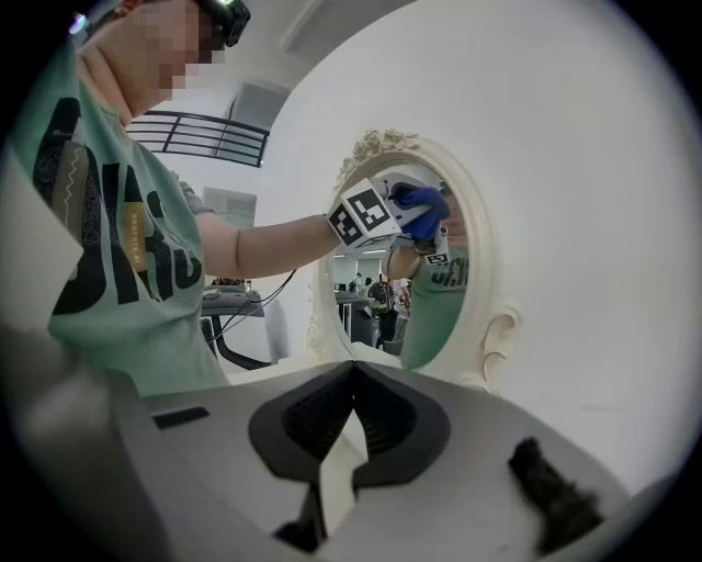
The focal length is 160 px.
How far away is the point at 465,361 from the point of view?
0.747 ft

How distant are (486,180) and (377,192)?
182 mm

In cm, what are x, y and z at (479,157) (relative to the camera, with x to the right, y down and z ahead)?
(21.5, -20.9, 20.2)

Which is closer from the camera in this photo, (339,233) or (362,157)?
(339,233)

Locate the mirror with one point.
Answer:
(422, 319)

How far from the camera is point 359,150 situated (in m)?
0.389

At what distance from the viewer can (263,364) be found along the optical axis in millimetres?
814

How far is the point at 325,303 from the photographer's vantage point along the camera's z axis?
22.78 inches

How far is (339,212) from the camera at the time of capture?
221 millimetres

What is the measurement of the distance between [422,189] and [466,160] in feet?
0.314

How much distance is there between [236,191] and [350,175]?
240.6cm

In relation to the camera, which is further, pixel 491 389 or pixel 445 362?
pixel 445 362

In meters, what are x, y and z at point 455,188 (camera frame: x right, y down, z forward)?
(0.175, -0.158, 0.237)

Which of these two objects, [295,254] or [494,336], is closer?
[494,336]

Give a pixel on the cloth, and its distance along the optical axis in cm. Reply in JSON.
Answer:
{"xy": [420, 199], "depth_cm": 27.3}

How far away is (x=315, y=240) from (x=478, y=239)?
0.275 meters

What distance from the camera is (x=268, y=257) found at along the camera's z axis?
301 millimetres

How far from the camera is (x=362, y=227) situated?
0.697ft

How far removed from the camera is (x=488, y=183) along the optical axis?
0.650 ft
